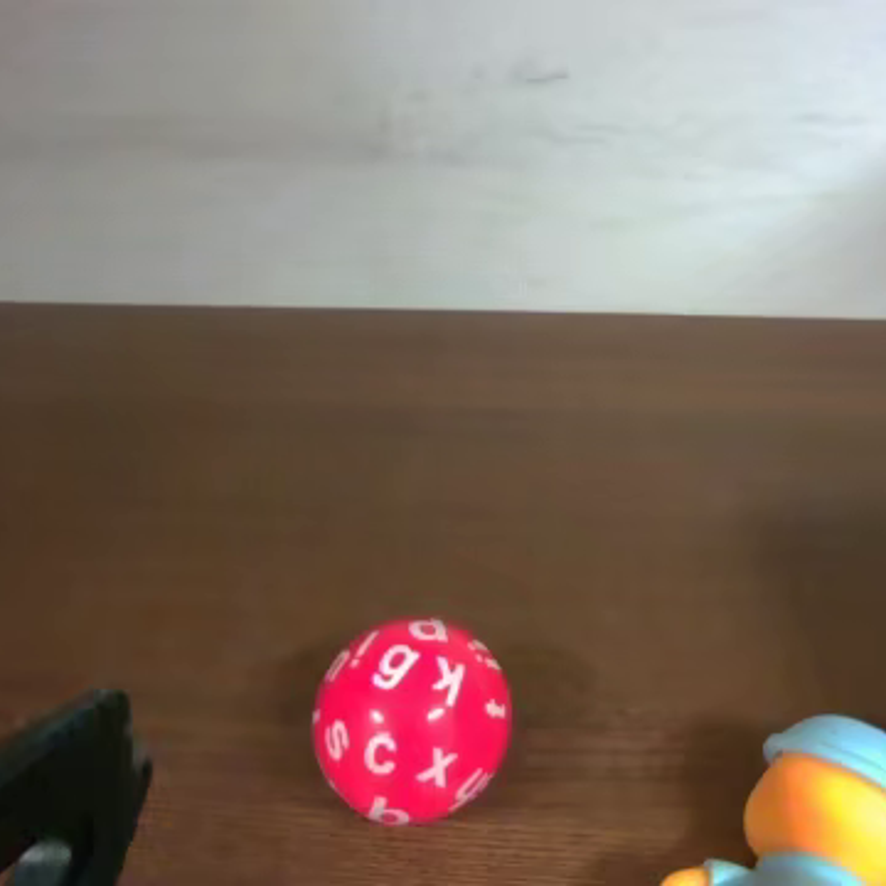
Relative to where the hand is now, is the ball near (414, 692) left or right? For the ball near (414, 692), it's left.
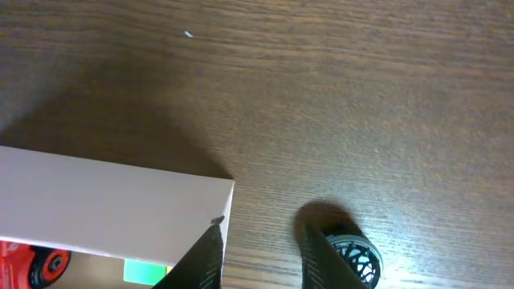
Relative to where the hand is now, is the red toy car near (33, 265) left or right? For the red toy car near (33, 265), it's left.
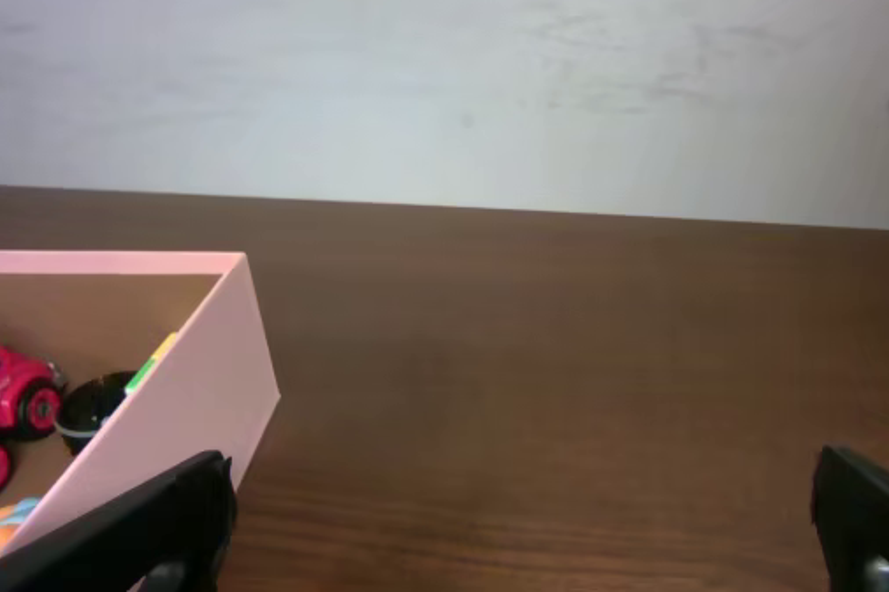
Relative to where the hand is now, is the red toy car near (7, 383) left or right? For the red toy car near (7, 383), it's left.
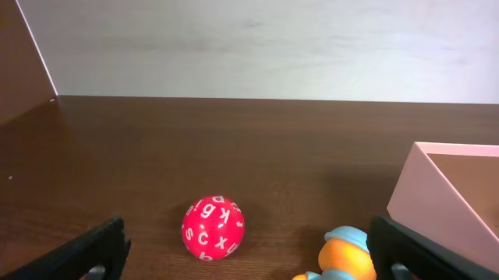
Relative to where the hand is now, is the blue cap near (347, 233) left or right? For the blue cap near (347, 233), it's right.
